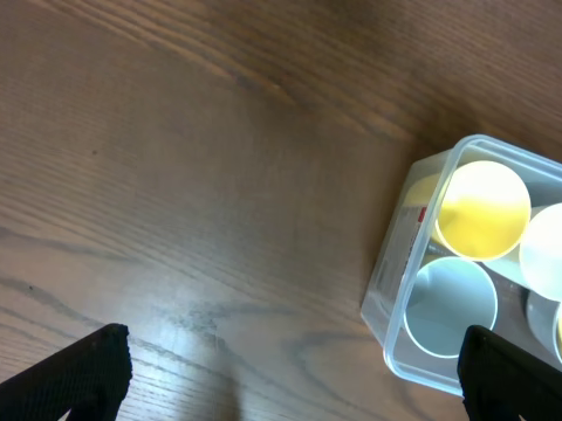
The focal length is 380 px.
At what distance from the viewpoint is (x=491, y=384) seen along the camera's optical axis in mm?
79

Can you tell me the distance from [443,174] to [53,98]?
12.74 inches

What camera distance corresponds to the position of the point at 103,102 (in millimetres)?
332

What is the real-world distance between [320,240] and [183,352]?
163 mm

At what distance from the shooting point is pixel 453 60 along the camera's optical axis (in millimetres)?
367

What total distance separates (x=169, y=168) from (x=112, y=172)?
0.158ft

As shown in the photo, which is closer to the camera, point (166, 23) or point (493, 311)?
point (493, 311)

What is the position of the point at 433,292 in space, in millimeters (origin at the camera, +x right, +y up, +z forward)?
(134, -73, 330)

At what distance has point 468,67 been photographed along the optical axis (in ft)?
1.210

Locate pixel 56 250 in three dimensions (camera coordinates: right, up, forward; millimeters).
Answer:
(-195, -35, 333)

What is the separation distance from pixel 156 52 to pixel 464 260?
31.8 centimetres

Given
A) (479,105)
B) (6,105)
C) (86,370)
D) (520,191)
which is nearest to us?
(86,370)

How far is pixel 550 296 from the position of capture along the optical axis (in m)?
0.294

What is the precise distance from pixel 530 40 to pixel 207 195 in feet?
1.172

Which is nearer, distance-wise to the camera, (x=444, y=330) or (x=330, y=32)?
(x=444, y=330)

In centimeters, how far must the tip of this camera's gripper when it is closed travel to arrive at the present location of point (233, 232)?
25.9

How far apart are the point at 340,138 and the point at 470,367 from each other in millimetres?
289

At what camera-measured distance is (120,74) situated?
333 mm

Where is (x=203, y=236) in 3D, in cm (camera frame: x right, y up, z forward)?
(-7.0, -2.4, 34.7)

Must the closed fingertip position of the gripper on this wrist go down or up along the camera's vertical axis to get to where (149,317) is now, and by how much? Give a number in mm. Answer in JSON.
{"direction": "down", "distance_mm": 63}

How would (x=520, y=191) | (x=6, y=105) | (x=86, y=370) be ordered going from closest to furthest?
(x=86, y=370)
(x=520, y=191)
(x=6, y=105)

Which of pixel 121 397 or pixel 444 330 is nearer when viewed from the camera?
pixel 121 397

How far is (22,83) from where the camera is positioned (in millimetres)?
324

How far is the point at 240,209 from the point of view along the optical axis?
0.350 m

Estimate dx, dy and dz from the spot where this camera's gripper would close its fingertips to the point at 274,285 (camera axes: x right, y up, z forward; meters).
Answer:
(-0.007, -0.037, 0.261)

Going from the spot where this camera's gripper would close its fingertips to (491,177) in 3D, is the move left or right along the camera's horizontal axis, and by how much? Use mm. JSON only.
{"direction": "right", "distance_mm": 158}

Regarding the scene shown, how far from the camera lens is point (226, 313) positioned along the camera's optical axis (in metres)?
0.352
